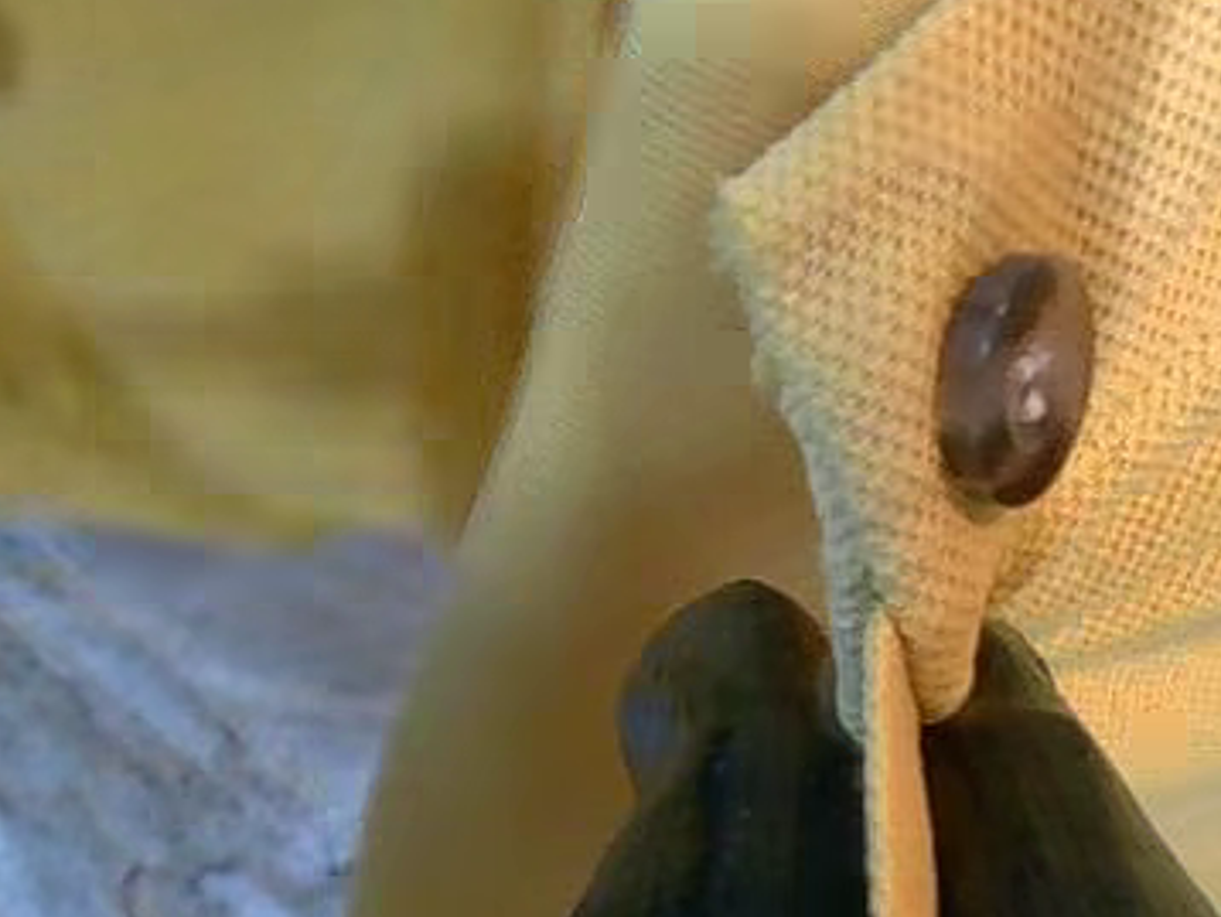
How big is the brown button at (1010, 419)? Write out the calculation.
Real size: about 1.2 cm
Edges: (1004, 507), (1022, 259)
Size in pixels = sqrt((1022 - 1004)^2 + (507 - 259)^2) = 249 px
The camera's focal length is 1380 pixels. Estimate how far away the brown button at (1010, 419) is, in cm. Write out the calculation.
Distance = focal length * real size / size in pixels = 1380 * 1.2 / 249 = 6.7 cm
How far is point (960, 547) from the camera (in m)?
0.067
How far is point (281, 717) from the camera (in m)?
0.910
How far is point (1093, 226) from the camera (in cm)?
7.2
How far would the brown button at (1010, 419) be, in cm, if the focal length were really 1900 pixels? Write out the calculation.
Distance = focal length * real size / size in pixels = 1900 * 1.2 / 249 = 9.2 cm
